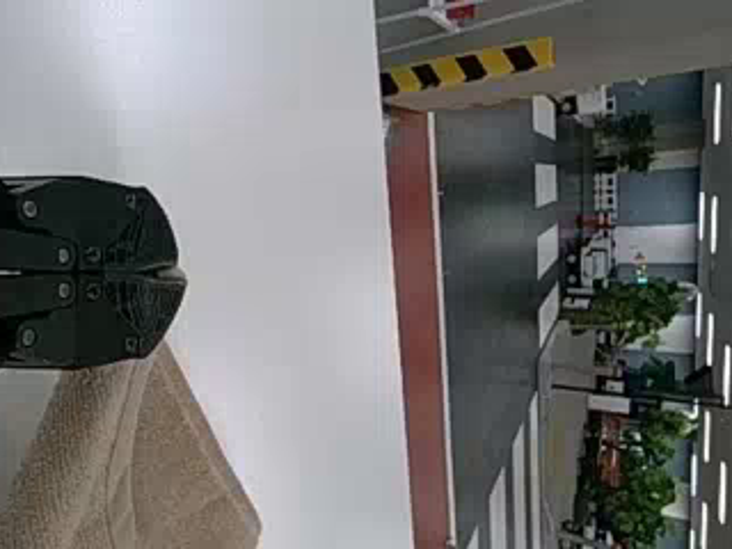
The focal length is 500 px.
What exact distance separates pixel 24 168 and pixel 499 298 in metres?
4.625

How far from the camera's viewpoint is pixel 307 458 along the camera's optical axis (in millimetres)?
455

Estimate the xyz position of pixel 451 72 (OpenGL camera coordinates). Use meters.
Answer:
(0.345, 0.821, -2.012)

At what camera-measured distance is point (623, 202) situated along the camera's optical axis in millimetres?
12328

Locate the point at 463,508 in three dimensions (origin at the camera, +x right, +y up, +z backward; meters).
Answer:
(0.714, -1.732, -3.678)

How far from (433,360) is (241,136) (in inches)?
113.44

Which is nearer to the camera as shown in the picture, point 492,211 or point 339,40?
point 339,40

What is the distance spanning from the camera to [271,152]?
0.414 m

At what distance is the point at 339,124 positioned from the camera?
504 mm

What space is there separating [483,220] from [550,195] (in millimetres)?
3687

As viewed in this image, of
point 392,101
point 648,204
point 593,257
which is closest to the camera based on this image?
point 392,101

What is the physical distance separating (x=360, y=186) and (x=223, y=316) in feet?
0.789

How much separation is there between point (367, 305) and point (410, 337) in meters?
2.312

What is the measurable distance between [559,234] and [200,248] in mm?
8508

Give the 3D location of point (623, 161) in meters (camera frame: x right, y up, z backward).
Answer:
(6.384, 2.820, -12.501)

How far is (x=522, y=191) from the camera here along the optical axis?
5.554m

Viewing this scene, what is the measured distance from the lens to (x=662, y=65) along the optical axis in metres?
2.082

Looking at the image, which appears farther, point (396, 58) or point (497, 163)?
point (497, 163)

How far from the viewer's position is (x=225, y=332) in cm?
36.8

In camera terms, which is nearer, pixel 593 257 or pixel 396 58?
pixel 396 58

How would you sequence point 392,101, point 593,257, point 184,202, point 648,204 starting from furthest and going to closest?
point 648,204 → point 593,257 → point 392,101 → point 184,202

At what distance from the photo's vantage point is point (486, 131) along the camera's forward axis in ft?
13.729

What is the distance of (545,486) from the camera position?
679.1 cm
